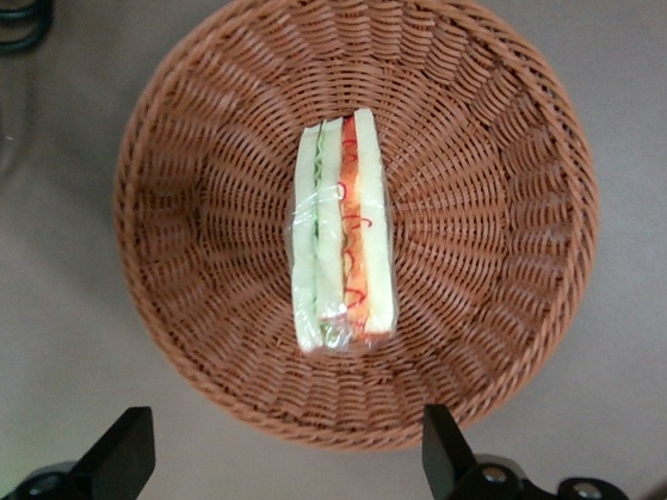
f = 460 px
Measured from the camera, the closer of the round reddish-brown basket at (x=203, y=205) and the spot at (x=430, y=4) is the spot at (x=430, y=4).
Looking at the spot at (x=494, y=413) and the sandwich at (x=343, y=235), what sits nearer the lens is the sandwich at (x=343, y=235).
The sandwich at (x=343, y=235) and the spot at (x=463, y=71) are five inches apart.
Taking depth into account, the spot at (x=12, y=135) and the round reddish-brown basket at (x=203, y=205) are six inches apart.
